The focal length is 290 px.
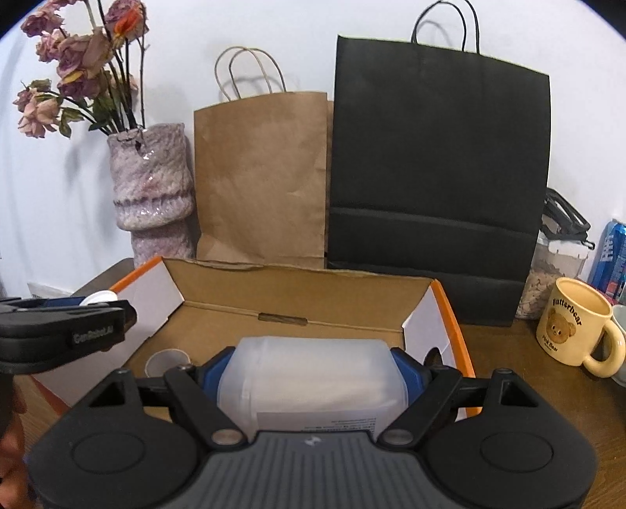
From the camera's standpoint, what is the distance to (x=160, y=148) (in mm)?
326

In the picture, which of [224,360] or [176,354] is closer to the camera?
[224,360]

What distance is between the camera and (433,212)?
0.290 meters

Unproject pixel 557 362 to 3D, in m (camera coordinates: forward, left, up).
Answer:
(0.250, -0.295, -0.096)

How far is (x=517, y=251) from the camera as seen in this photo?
280 millimetres

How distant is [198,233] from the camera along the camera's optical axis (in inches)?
18.27

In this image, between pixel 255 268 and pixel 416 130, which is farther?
pixel 255 268

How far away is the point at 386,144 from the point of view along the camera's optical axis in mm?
271

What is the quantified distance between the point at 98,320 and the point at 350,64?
312mm

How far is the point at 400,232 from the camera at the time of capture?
1.006 ft

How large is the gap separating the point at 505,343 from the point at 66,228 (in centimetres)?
95.9

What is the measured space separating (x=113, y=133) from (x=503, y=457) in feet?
1.660

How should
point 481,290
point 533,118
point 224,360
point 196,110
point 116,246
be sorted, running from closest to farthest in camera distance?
point 224,360 < point 533,118 < point 481,290 < point 196,110 < point 116,246

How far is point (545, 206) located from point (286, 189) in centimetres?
33.1

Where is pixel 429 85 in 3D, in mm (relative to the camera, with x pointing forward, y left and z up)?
(233, -119, 205)

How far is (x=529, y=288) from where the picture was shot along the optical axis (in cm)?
30.9

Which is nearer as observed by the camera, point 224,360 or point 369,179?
point 224,360

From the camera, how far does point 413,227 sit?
0.986 feet

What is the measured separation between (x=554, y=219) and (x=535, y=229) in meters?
0.044

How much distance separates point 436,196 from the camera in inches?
11.11

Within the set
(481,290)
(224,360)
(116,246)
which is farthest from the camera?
(116,246)

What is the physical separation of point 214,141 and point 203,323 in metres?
0.250

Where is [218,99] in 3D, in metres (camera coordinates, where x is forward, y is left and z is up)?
(0.371, 0.149, 0.286)
